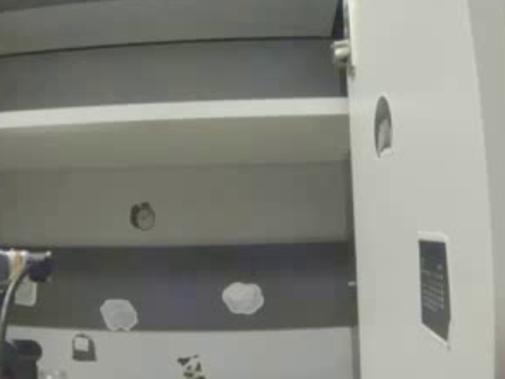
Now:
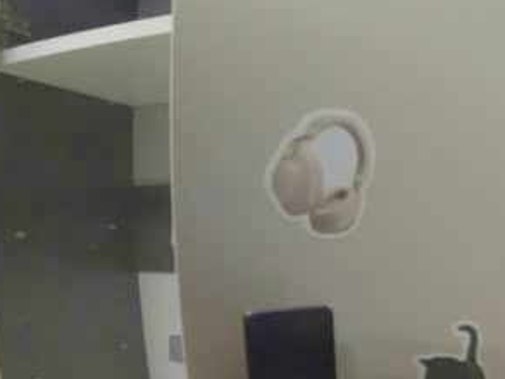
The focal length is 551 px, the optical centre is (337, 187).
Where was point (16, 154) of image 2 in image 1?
out of view
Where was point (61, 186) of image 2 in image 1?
out of view
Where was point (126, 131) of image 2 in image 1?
out of view
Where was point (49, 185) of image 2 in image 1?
out of view
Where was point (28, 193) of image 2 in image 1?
out of view
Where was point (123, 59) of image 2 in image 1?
out of view
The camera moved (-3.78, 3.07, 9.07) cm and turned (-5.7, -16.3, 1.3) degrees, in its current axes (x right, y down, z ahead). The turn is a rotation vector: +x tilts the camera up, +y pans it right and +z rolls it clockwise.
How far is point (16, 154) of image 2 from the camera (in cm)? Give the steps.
Same point in image 1: out of view, so can't triangulate
Depth by eye ≈ 45.0 cm
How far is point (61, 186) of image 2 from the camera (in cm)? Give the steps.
Same point in image 1: out of view, so can't triangulate
Depth by eye ≈ 51.9 cm
